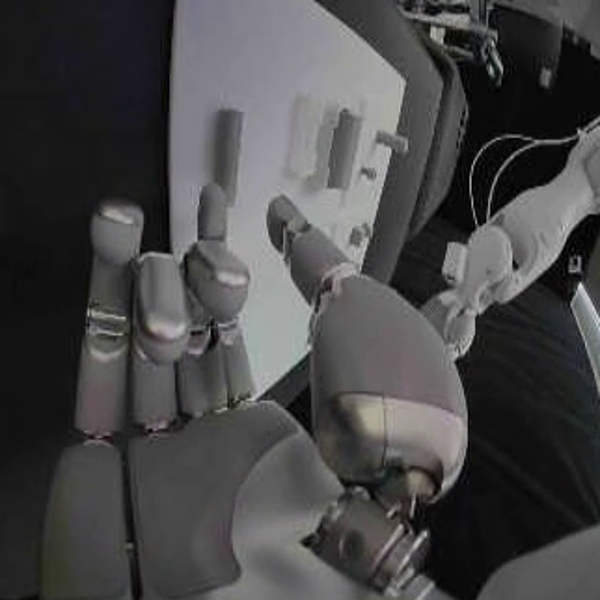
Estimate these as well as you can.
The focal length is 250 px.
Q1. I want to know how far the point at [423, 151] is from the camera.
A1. around 22.6 inches

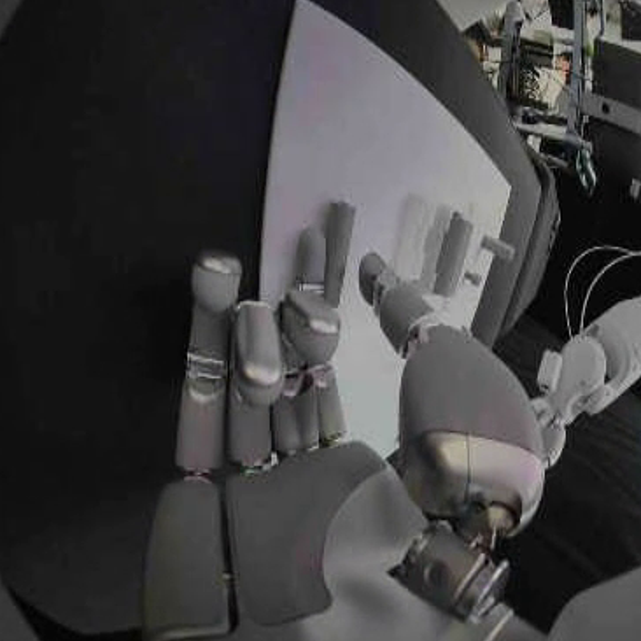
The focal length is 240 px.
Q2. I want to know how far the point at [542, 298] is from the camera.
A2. around 90.7 inches

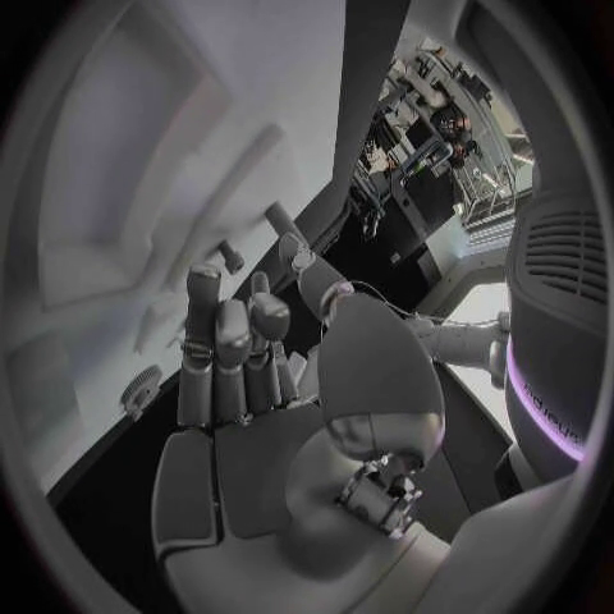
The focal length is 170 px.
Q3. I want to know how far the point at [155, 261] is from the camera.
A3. around 2.8 inches

